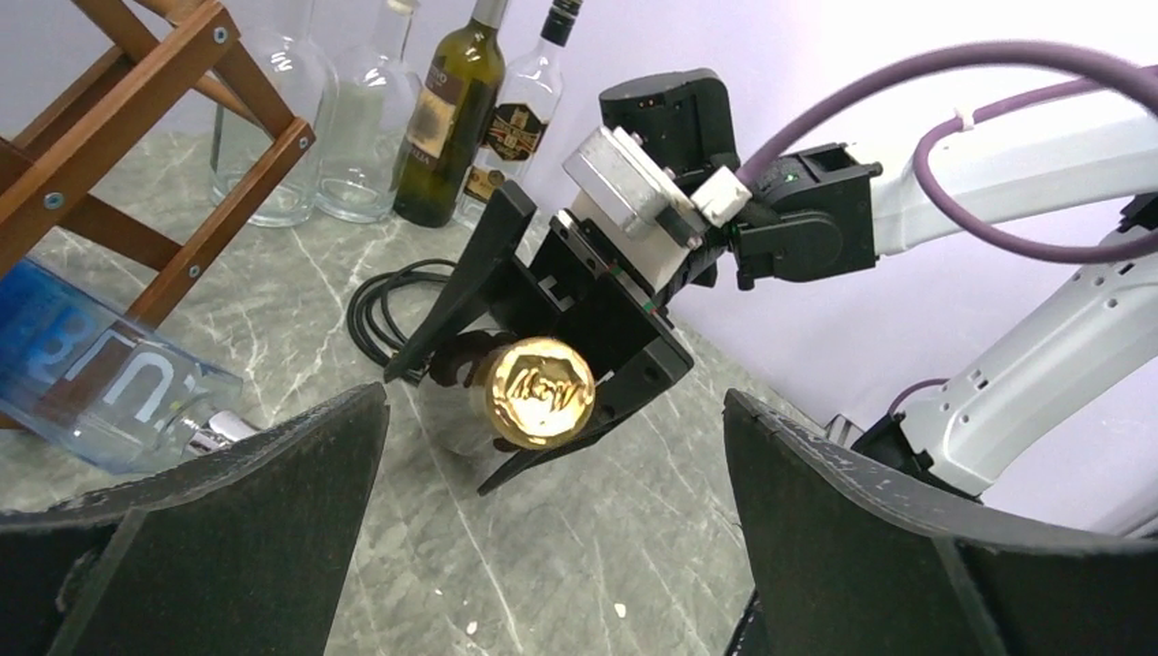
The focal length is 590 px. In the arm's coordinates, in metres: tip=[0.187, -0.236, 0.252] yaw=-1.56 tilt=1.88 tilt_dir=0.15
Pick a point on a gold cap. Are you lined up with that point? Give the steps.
Gold cap: at (544, 392)
Going straight down, the gripper lands at: (553, 400)
Offset right in the image ≈ -0.003 m
Offset up in the image ≈ 0.000 m
Image right, in the arm's axes = (cos(yaw), sin(yaw)) = (cos(-1.56), sin(-1.56)) = (0.011, -1.000)
Image up, in the arm's axes = (-sin(yaw), cos(yaw)) = (1.000, 0.011)
Move = offset right × image right + offset up × image up = -0.003 × (0.011, -1.000) + 0.000 × (1.000, 0.011) = (0.000, 0.003) m
New position = tip + move = (0.187, -0.236) + (0.000, 0.003) = (0.187, -0.233) m
Length of the move = √(0.000² + 0.003²) = 0.003 m
Lined up (within 0.02 m)? 0.003 < 0.02, so yes
